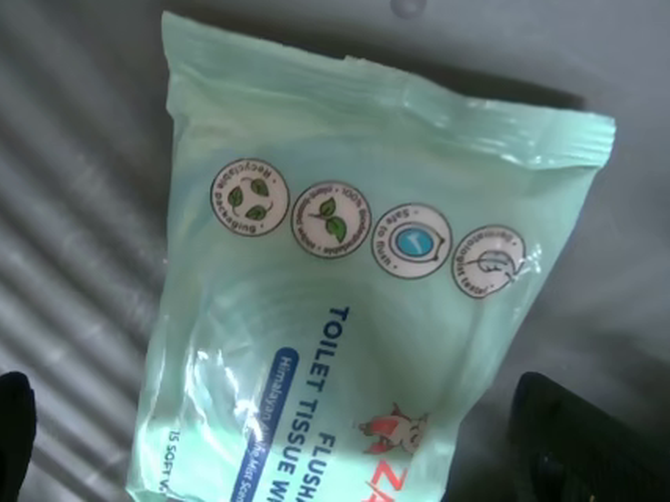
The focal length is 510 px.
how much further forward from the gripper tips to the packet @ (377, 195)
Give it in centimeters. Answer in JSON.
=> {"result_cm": 1.5}
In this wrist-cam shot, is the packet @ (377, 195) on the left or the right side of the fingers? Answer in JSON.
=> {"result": "right"}
